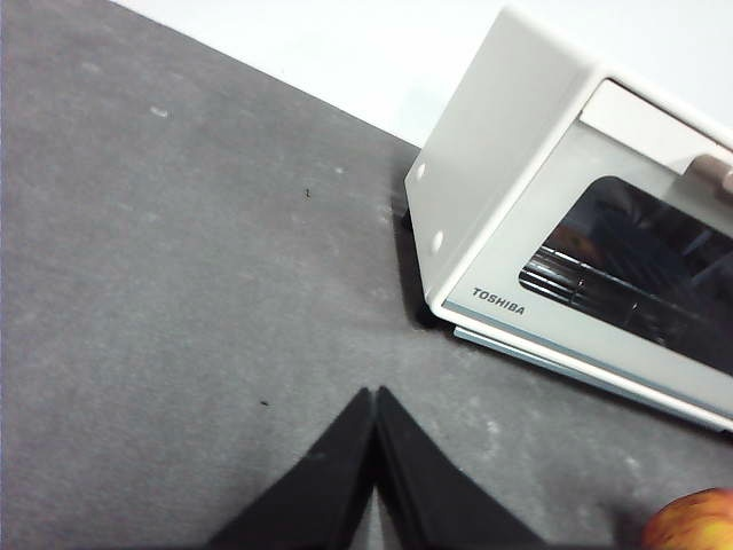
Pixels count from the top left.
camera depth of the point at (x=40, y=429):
0.21 metres
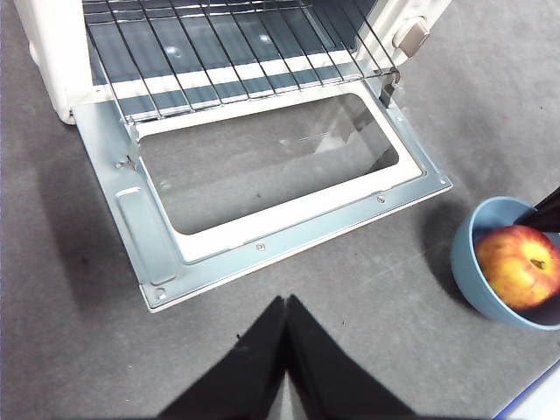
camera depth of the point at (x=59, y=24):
0.23 metres
